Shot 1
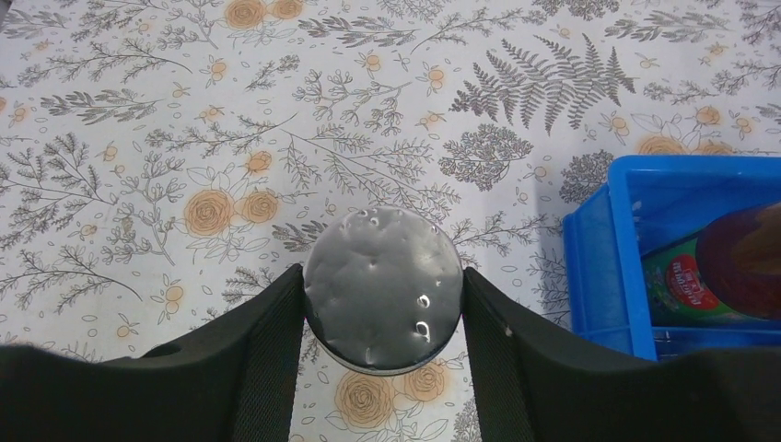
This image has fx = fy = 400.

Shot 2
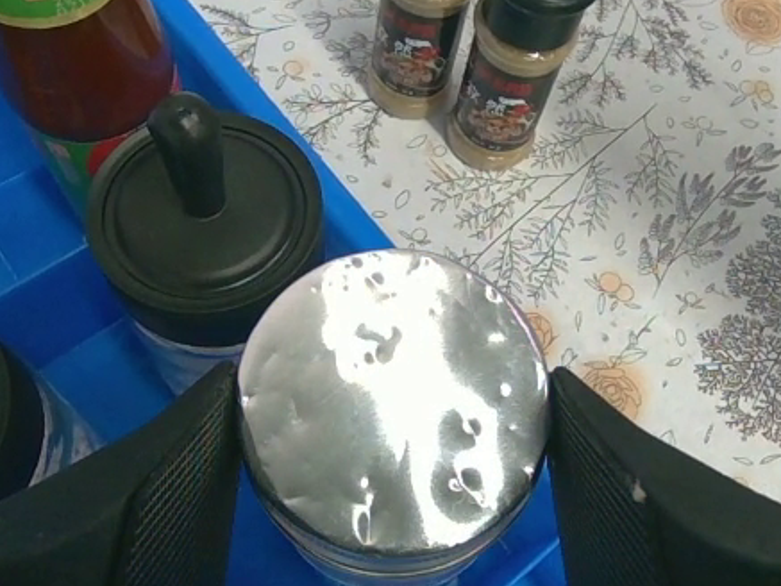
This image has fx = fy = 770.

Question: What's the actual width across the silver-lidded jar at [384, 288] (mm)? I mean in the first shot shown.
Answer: I'd put it at 52 mm.

